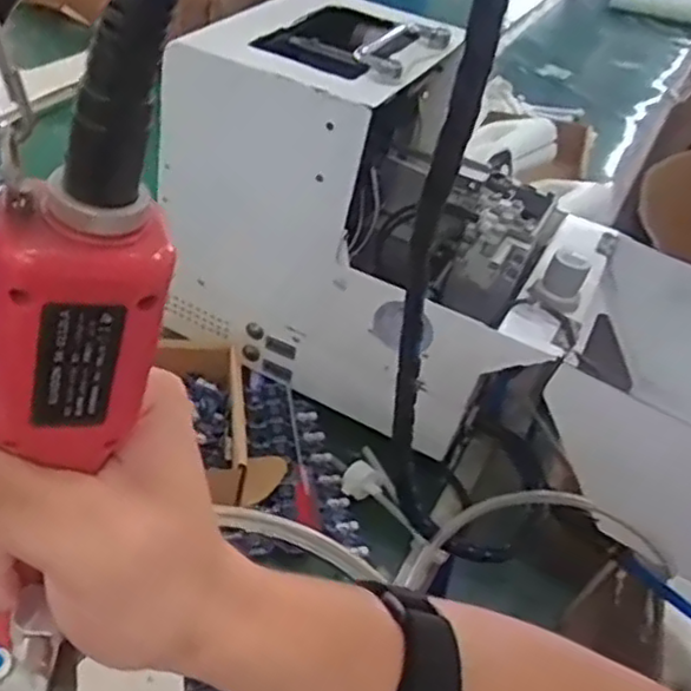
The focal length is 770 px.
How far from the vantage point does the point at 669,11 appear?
2.166 m

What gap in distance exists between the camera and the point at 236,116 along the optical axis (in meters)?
0.560

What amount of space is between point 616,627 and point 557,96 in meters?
1.020

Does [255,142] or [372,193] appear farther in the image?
[372,193]

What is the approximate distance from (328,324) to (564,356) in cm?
17.9

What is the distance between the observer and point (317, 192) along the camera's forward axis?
0.567 metres

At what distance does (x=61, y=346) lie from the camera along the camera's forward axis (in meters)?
0.161

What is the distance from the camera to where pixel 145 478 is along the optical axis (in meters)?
0.201

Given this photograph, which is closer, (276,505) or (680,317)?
(276,505)

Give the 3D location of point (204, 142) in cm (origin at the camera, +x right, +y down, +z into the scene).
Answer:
(-10.8, -15.4, 57.9)

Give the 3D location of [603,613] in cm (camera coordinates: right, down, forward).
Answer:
(27.8, 29.5, 88.9)

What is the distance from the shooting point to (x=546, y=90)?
1.547 metres

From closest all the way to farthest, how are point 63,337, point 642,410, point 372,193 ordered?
point 63,337 → point 642,410 → point 372,193

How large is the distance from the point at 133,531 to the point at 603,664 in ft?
0.745

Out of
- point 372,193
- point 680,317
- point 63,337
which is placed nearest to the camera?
point 63,337

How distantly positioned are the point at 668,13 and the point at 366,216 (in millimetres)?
1863

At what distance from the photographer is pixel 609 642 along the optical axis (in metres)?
0.894

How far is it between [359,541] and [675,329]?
374mm

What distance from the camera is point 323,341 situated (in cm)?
64.1

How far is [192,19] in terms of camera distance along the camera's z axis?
1190 millimetres

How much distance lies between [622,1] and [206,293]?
1.777m

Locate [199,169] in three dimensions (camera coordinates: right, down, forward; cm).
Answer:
(-11.4, -13.7, 59.3)
